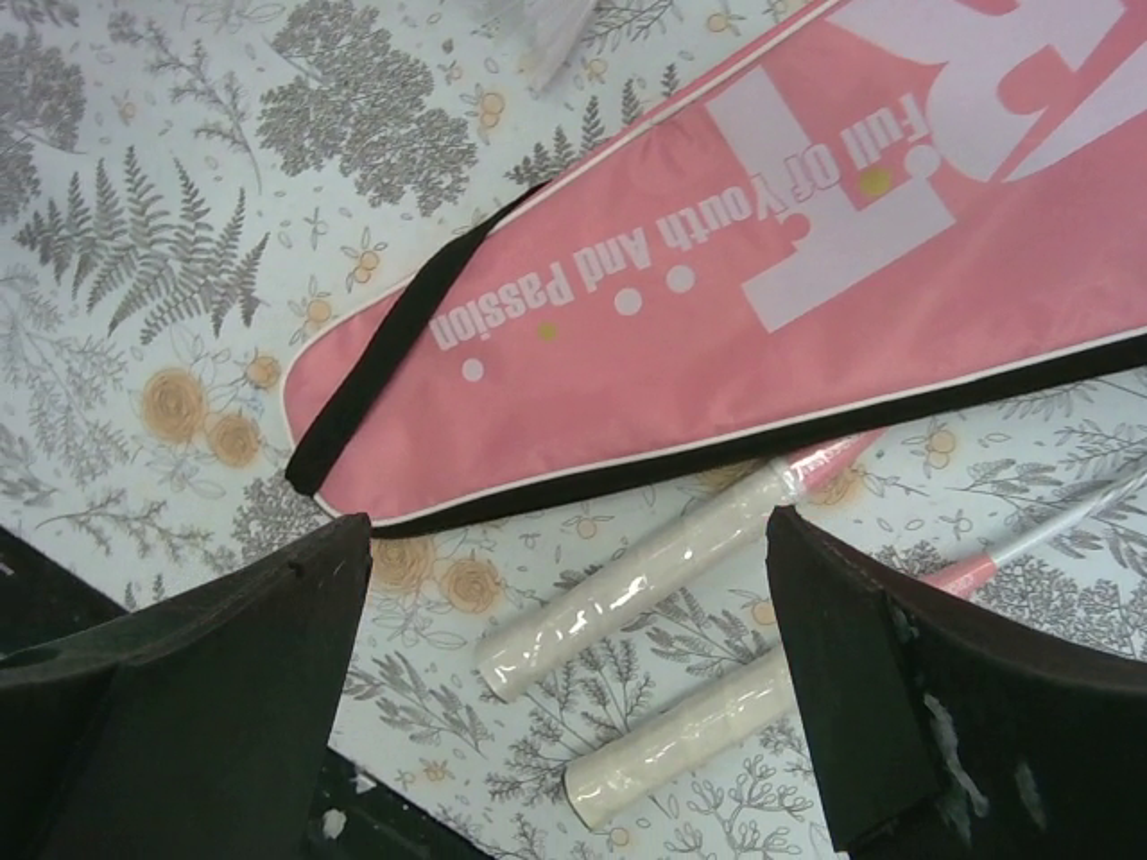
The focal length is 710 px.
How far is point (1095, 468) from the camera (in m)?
0.289
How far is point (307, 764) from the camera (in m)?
0.114
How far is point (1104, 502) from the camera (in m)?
0.288
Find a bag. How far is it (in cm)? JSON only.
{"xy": [879, 224], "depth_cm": 28.3}
